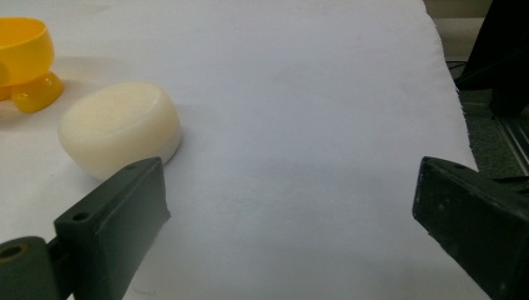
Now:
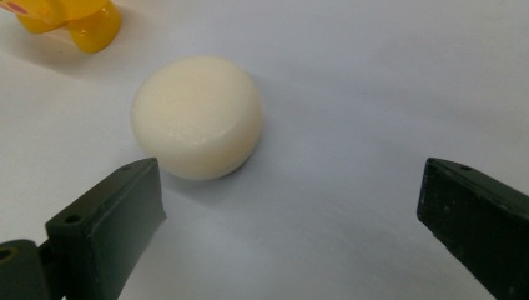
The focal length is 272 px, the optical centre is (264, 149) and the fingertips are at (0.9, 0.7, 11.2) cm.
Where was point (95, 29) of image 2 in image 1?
[37, 92]
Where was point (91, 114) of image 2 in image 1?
[24, 155]
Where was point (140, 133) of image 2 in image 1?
[67, 142]
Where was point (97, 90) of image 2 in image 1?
[34, 137]
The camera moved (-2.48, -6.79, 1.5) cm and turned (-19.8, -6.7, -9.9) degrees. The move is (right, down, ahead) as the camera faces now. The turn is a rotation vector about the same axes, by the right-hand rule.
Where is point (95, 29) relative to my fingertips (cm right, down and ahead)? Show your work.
In image 1: (37, 92)
Lens distortion: small
With the camera's turn undone = (37, 92) rotated by (19.8, 6.7, 9.9) degrees = (77, -49)
Disparity in y = -49 - 29 = -78 px
Pixels from centre = -49 - 149 = -198 px
Depth = (focal length * move down - pixels from centre * move ahead) / disparity = (272 * (-6.79) - (-198) * 1.5) / (-78) = (-1846.88 - (-297)) / (-78) = -1549.88 / (-78) = 19.9 cm
Right of the camera: about -12.5 cm
Down from the camera: about -8.9 cm
From the fingertips = (right, down, depth) - fingertips = (-12.5, -8.9, 19.9) - (0.9, 0.7, 11.2) = (-13.4, -9.6, 8.7) cm
Would closing now pinch that exact spot? no
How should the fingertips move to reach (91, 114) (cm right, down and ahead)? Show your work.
In image 1: (24, 155)
Lens distortion: small
With the camera's turn undone = (24, 155) rotated by (19.8, 6.7, 9.9) degrees = (70, 23)
Disparity in y = 23 - 114 = -91 px
Pixels from centre = 23 - 149 = -126 px
Depth = (focal length * move down - pixels from centre * move ahead) / disparity = (272 * (-6.79) - (-126) * 1.5) / (-91) = (-1846.88 - (-189)) / (-91) = -1657.88 / (-91) = 18.2 cm
Right of the camera = (x - centre x) * depth / focal length = (91 - 264) * 18.2 / 272 = -11.6 cm
Down from the camera = (y - centre y) * depth / focal length = (114 - 149) * 18.2 / 272 = -2.3 cm
From the fingertips = (right, down, depth) - fingertips = (-11.6, -2.3, 18.2) - (0.9, 0.7, 11.2) = (-12.5, -3.0, 7.0) cm
Would closing now pinch that exact spot? no
